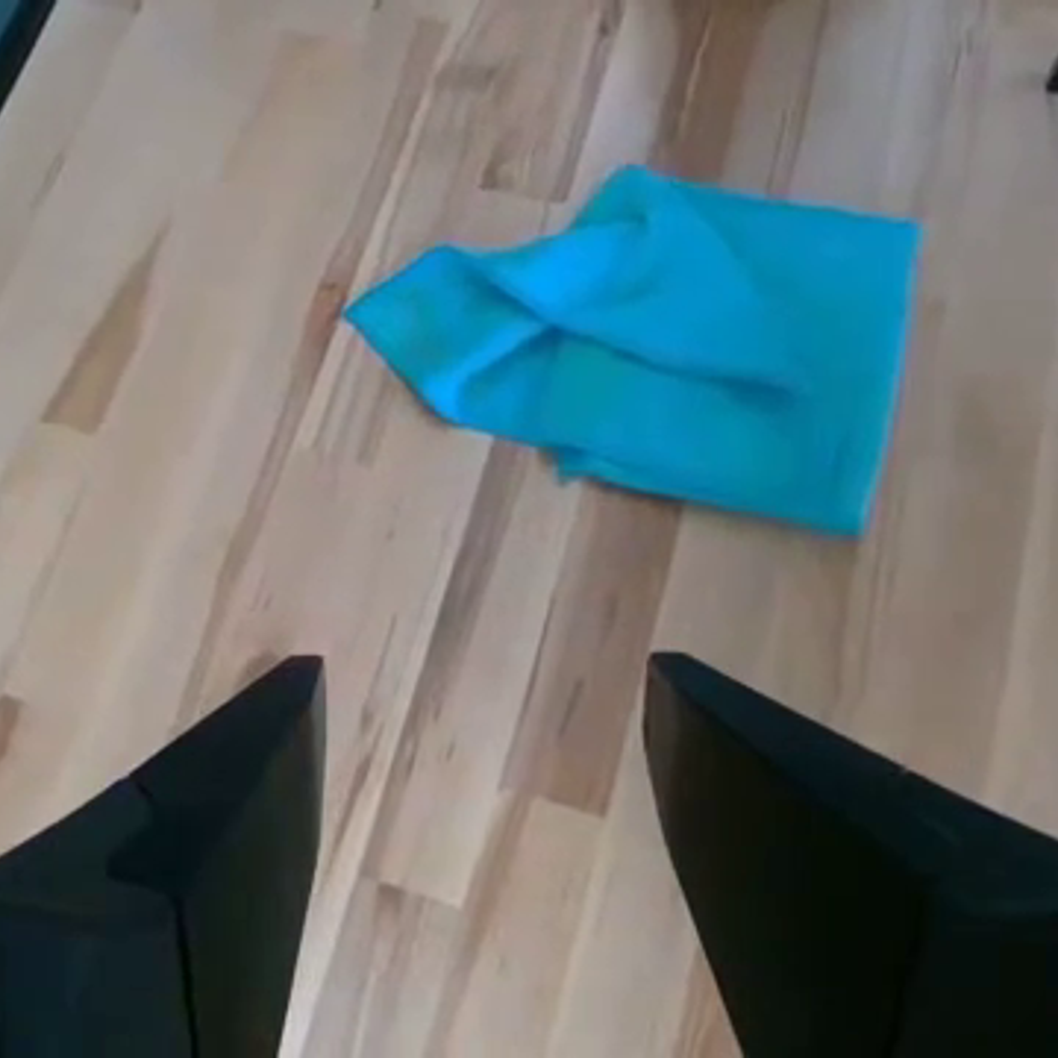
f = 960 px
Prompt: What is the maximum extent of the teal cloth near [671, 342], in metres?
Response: 0.227 m

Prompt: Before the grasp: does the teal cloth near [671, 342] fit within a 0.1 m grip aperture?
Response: Nope

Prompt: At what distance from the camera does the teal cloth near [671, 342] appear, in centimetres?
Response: 40.8 cm

